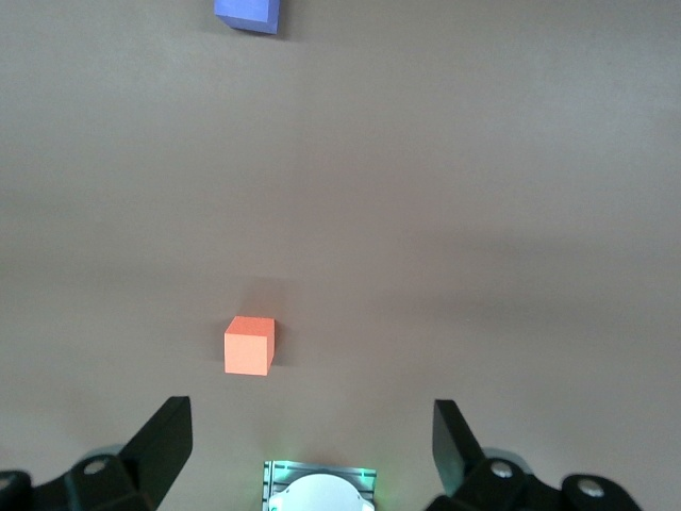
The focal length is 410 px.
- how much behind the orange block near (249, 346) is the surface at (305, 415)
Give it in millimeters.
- 103 mm
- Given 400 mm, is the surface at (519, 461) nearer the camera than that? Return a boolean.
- false
